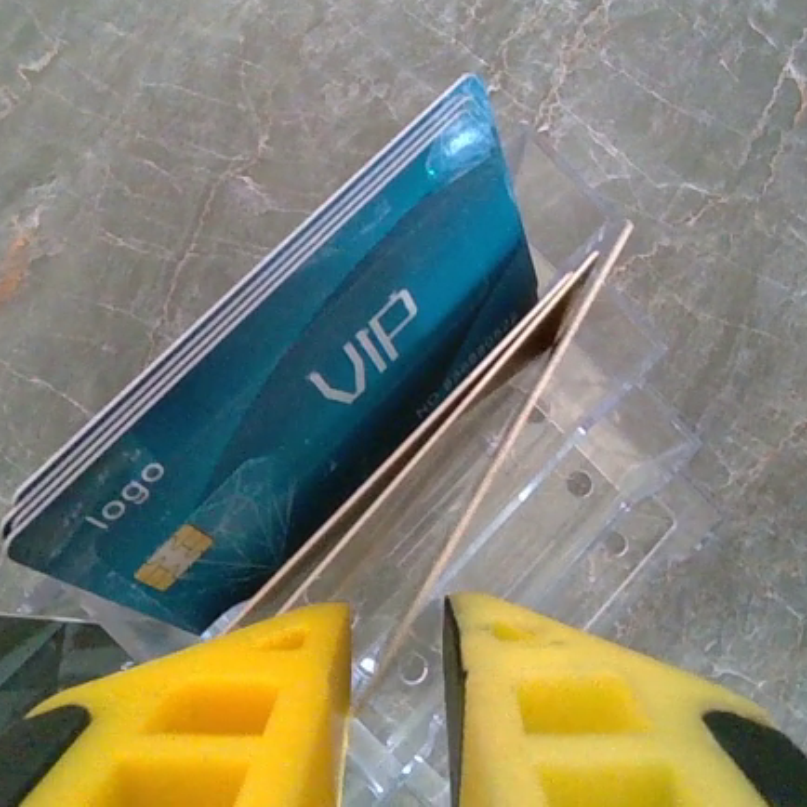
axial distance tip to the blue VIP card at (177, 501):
1.5 cm
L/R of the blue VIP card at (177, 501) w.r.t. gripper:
left
